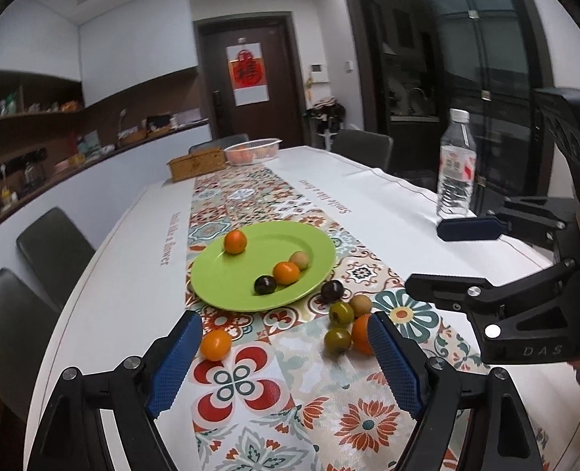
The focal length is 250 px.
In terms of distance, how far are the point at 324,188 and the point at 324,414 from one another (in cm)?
56.0

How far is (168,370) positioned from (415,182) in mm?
2431

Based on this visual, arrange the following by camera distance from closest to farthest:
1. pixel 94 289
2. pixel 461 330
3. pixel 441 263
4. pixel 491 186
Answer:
pixel 461 330 < pixel 441 263 < pixel 94 289 < pixel 491 186

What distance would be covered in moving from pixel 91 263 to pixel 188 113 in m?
1.880

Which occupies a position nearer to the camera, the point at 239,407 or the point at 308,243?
the point at 239,407

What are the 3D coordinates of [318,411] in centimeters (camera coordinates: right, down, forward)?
(2.6, 15.5, 17.5)

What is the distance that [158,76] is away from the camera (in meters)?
1.436

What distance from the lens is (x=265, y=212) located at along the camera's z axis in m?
0.561

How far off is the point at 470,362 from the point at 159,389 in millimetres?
274

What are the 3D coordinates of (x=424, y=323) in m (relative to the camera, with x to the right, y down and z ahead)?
(0.157, 0.100, 0.240)

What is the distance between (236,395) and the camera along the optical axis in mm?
197

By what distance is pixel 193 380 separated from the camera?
213mm

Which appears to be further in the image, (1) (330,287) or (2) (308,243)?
(2) (308,243)

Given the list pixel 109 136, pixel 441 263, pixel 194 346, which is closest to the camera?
pixel 194 346

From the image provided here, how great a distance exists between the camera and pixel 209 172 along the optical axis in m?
1.045

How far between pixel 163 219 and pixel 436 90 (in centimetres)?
346.9

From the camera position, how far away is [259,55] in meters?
2.015

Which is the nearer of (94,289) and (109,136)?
(94,289)

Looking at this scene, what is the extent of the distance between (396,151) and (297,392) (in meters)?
2.349

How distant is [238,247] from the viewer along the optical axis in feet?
1.294

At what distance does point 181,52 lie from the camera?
140.6 cm

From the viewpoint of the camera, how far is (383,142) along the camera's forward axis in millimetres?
754

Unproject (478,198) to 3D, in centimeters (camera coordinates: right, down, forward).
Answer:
(114.2, -23.8, 115.1)
